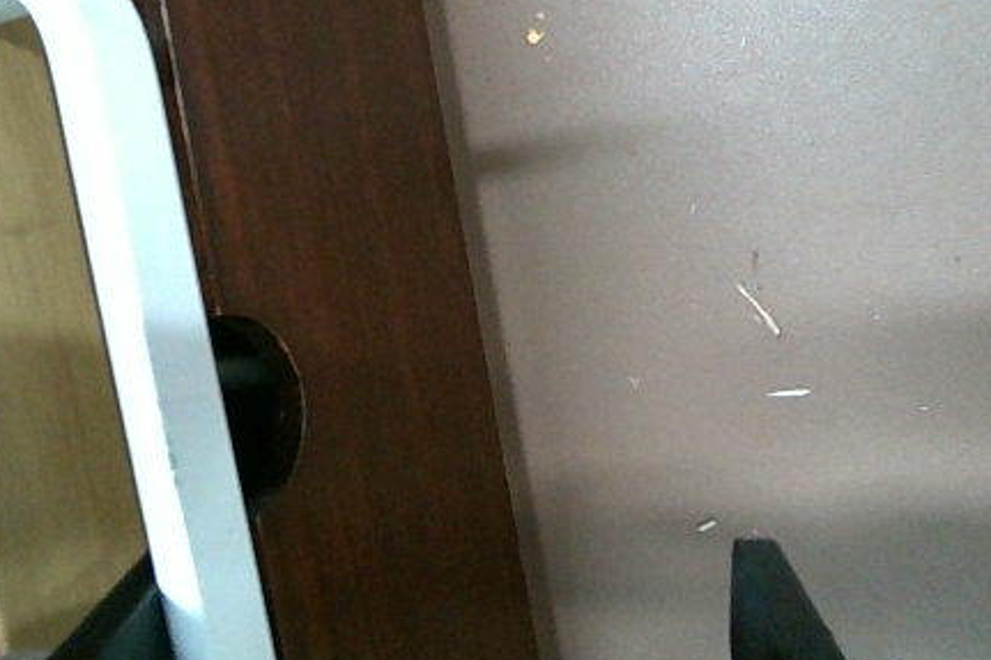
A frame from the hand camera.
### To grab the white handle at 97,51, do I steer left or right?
Pretty sure it's left.

